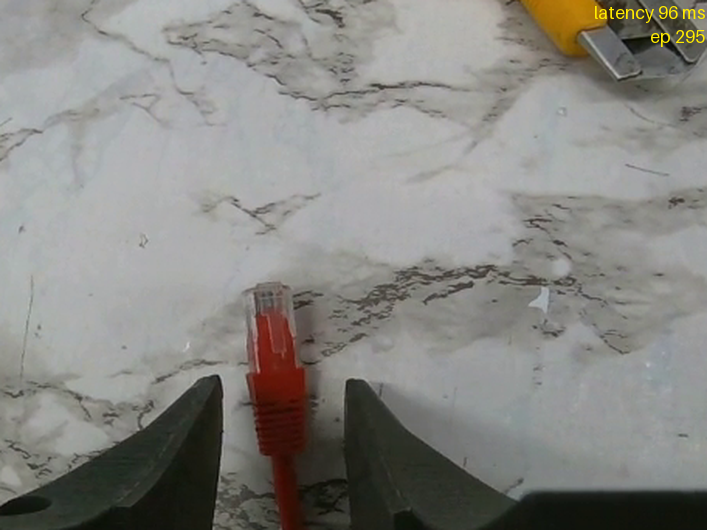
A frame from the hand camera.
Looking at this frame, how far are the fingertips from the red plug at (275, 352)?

0.4 inches

